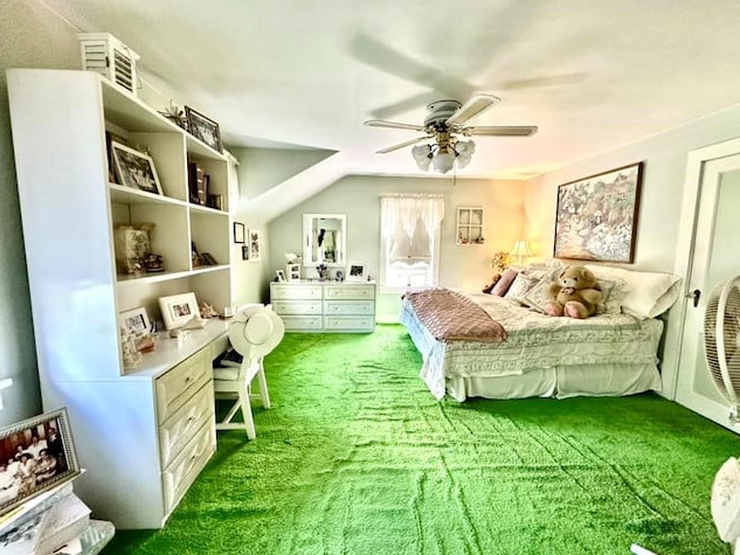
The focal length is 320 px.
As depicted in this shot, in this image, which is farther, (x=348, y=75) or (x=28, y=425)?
(x=348, y=75)

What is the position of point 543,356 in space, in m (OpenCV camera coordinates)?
(1.39, 0.64, 2.57)

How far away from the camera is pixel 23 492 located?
1057mm

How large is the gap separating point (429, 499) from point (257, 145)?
3.31m

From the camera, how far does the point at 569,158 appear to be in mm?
3645

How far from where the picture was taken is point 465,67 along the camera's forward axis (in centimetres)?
169

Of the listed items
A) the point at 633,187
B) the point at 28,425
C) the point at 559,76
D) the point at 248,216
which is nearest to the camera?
the point at 28,425

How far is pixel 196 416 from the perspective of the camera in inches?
66.1

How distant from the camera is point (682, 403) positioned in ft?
8.36

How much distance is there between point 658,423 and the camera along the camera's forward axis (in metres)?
2.27

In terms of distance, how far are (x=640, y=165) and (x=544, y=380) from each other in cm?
216

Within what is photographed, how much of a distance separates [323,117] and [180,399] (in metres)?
2.09

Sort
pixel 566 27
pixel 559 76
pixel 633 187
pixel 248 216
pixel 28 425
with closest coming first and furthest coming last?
pixel 28 425, pixel 566 27, pixel 559 76, pixel 633 187, pixel 248 216

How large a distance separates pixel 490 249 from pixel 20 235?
490 cm

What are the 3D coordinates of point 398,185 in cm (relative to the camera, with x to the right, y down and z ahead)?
(41, -137, 471)

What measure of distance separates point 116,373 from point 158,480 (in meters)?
0.51

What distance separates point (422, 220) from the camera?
15.7 feet

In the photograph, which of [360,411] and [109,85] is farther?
[360,411]

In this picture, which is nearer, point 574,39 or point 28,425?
point 28,425

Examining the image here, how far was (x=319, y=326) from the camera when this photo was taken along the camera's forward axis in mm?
4336

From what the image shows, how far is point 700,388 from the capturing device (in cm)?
241

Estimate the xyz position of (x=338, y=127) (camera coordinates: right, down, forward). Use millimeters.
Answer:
(-264, -1248, 2643)

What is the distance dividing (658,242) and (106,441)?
4.01 m
